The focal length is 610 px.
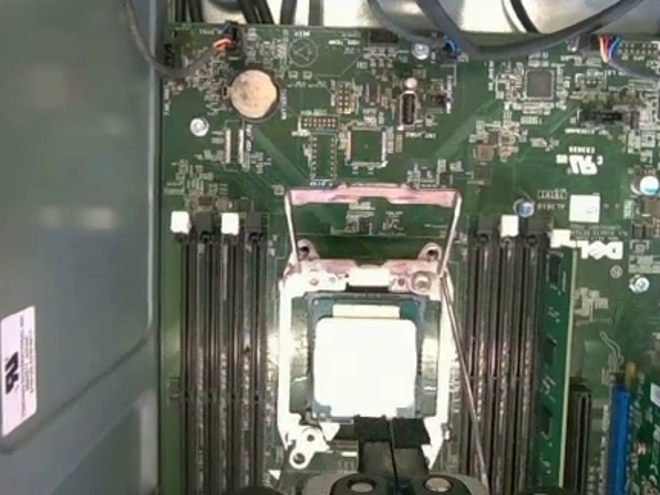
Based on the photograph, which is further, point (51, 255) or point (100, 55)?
point (100, 55)

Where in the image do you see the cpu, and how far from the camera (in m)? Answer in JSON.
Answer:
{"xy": [365, 365], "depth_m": 0.266}

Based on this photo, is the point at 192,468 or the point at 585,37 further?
the point at 192,468

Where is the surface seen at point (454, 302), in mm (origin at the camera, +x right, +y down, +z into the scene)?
(55, 24, 269)

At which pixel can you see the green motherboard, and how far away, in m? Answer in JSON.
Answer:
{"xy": [372, 129], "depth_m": 0.262}

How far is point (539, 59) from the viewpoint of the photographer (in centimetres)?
25.6

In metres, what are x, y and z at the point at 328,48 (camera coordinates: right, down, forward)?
(-0.001, -0.087, 0.259)

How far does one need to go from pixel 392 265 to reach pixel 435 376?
0.177 ft

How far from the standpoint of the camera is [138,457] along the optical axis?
27.2 centimetres

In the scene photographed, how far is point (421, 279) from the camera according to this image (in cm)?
26.2

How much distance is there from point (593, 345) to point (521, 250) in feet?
0.19

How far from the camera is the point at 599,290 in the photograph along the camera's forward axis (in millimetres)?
267

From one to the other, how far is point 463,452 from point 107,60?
0.22 metres

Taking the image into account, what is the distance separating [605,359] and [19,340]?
9.23 inches

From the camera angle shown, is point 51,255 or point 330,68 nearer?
point 51,255

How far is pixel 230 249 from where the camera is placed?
266 mm

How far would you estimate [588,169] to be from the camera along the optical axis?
0.26 m

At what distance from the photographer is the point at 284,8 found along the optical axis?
10.55 inches

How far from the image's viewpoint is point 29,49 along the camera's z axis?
15.7 cm
